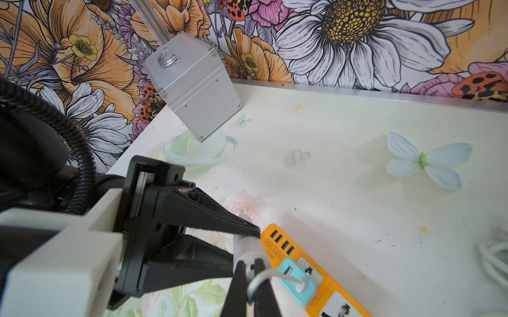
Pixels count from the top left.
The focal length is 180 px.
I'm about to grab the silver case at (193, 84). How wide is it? 15.6 centimeters
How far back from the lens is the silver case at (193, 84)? 40.7 centimeters
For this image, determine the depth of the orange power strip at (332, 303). 20.2 centimeters
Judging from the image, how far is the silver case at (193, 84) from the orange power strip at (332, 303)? 44.0 centimeters
